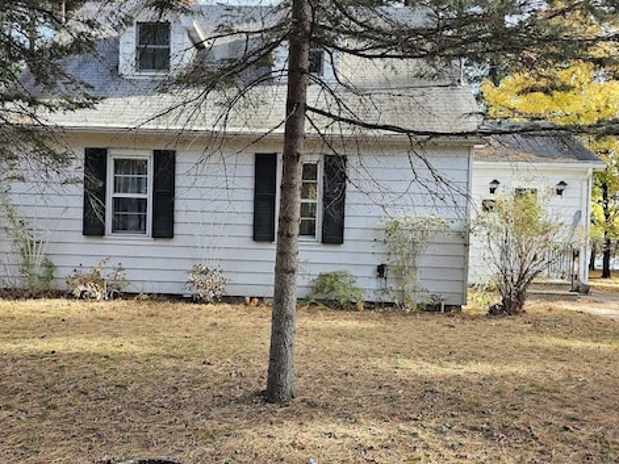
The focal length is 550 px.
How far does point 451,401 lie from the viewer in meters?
4.56

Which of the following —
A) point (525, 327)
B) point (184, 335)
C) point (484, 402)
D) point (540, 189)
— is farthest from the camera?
point (540, 189)

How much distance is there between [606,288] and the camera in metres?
14.0

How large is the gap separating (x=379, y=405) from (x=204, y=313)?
448 cm

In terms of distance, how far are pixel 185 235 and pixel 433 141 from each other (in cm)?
435

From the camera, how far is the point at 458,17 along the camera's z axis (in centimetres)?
367

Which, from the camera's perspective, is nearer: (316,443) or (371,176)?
(316,443)

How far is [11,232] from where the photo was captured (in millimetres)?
9083

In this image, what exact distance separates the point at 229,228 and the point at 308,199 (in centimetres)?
144

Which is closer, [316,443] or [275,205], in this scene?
[316,443]

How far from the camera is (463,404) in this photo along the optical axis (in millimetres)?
4497

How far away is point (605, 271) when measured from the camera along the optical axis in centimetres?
1823

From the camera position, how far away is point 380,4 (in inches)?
149

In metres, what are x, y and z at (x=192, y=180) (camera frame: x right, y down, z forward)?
(-2.00, -0.87, 9.25)

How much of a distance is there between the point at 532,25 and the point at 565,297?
30.8ft

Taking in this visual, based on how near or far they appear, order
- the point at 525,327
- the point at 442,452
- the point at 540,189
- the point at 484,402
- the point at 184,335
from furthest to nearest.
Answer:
the point at 540,189
the point at 525,327
the point at 184,335
the point at 484,402
the point at 442,452

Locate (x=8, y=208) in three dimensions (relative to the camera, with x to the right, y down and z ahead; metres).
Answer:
(-5.11, -0.40, 9.06)

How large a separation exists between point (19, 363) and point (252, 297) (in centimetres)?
463

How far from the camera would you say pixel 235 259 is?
30.7 feet

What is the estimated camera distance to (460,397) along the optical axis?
467cm

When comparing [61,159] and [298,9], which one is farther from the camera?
[61,159]

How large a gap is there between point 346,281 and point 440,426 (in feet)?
17.3

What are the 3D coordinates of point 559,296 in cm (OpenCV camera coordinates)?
(519, 134, 1180)
